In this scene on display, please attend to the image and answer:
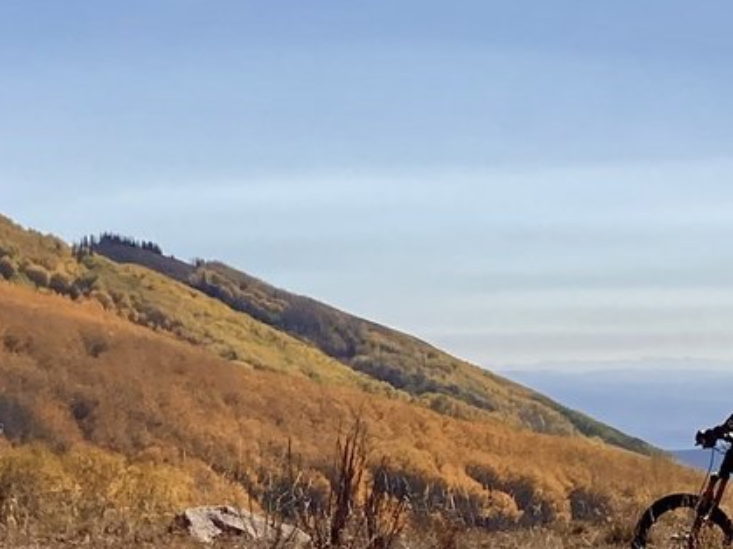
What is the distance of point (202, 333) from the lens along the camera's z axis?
2074 inches

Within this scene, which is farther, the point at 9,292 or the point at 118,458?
the point at 9,292

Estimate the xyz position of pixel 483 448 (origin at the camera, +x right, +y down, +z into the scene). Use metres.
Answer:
(3.09, 4.57, 33.90)

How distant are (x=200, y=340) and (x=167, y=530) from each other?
39457 millimetres

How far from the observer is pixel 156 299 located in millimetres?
56598

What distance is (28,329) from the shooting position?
31.7 metres

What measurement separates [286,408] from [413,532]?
21061mm

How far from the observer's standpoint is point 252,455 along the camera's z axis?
28625 millimetres

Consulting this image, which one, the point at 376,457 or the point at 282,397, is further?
the point at 282,397

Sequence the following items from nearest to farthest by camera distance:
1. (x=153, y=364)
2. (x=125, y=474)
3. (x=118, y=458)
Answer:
1. (x=125, y=474)
2. (x=118, y=458)
3. (x=153, y=364)

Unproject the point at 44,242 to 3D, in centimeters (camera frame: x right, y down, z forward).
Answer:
(-1534, -157, 6284)

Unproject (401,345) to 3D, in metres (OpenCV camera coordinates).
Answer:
(2.18, 4.35, 79.46)

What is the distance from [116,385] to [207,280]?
50.6 metres

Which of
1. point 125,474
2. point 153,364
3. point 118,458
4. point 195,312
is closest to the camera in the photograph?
point 125,474

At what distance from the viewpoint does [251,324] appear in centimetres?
6187

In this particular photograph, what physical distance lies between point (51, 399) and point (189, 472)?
16.6 ft

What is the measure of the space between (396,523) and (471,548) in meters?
0.75

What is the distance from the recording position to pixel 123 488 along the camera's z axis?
1645 cm

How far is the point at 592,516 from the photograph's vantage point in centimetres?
1511

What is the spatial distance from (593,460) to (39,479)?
21737mm

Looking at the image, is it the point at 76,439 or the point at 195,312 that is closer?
the point at 76,439

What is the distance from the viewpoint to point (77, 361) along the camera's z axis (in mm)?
30849

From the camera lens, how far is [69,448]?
24.9 metres
